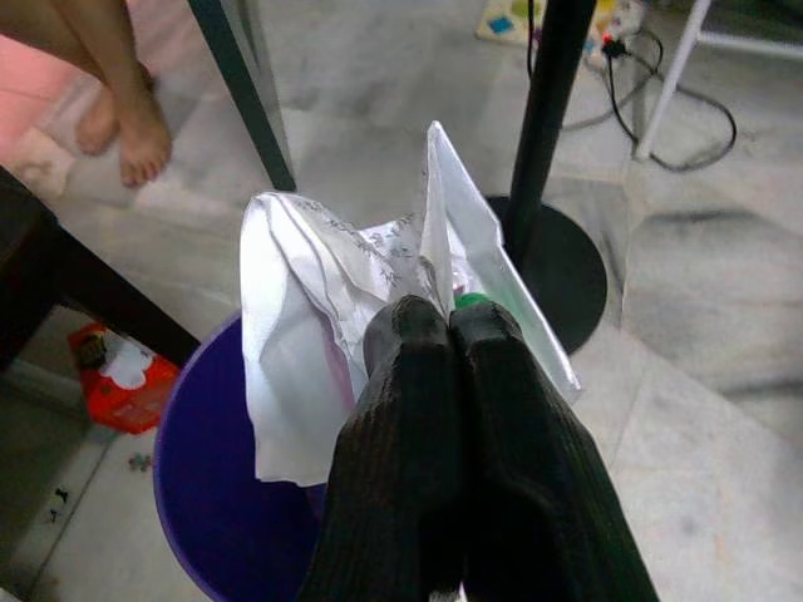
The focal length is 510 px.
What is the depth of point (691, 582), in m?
0.58
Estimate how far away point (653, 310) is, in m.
0.73
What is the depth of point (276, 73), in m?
0.97
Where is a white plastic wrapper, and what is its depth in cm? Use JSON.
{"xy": [319, 276], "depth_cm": 11.9}
